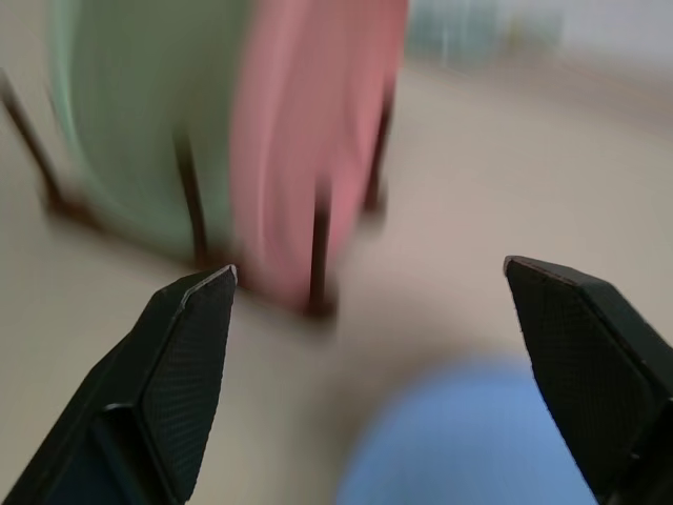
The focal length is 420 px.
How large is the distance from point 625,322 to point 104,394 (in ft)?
0.263

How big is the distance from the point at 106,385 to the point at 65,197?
0.259 metres

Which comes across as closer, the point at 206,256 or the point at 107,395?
the point at 107,395

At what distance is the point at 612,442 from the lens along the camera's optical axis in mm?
65

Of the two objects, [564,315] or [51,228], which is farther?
[51,228]

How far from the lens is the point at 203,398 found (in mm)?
77

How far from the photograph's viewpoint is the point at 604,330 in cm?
6.6

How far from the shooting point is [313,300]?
9.43 inches

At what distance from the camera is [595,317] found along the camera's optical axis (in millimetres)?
69

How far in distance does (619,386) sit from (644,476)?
13mm

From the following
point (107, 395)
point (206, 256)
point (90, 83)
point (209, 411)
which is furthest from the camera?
point (206, 256)

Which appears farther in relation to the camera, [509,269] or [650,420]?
[509,269]

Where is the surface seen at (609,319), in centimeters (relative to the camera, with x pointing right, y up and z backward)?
(4.5, -1.1, -6.7)

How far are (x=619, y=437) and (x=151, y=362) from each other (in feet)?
0.238

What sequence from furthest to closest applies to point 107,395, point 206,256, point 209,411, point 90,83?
point 206,256, point 90,83, point 209,411, point 107,395

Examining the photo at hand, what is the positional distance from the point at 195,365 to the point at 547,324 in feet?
0.225

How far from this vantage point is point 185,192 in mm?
195

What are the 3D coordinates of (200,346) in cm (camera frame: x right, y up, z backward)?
(-2.4, -1.8, -7.7)

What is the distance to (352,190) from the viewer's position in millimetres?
233

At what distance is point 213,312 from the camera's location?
0.284 ft

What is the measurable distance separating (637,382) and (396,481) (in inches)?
5.53

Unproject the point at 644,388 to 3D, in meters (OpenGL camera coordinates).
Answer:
(0.045, -0.020, -0.059)

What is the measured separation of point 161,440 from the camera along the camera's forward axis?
6.2 centimetres
